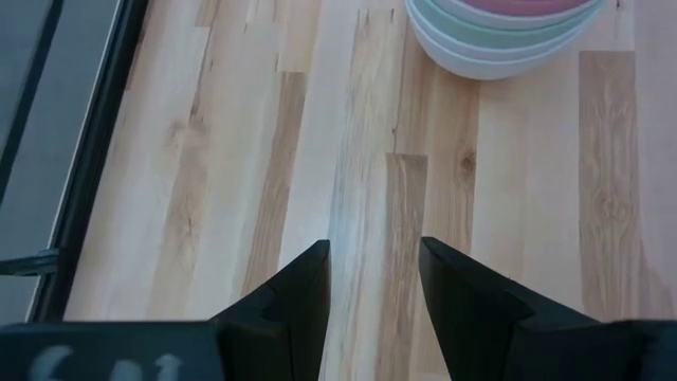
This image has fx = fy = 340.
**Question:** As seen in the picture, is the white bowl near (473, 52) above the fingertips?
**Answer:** yes

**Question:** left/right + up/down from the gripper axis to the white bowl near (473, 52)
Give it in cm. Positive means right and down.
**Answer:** (8.9, -6.8)

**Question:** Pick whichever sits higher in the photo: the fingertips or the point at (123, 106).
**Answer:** the point at (123, 106)

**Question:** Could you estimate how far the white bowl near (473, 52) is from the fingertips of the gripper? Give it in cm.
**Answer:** 21.3

